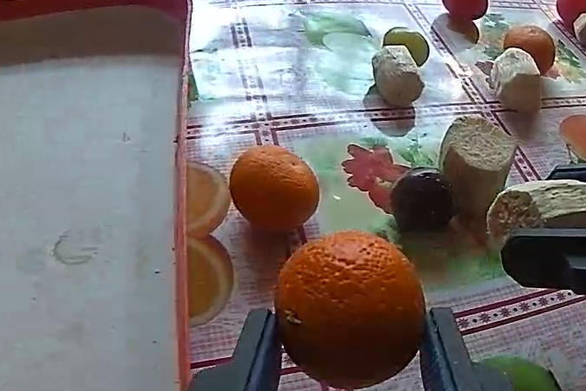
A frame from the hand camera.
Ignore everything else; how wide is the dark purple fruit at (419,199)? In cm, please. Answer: 2.6
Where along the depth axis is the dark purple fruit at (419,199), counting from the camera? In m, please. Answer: 0.213
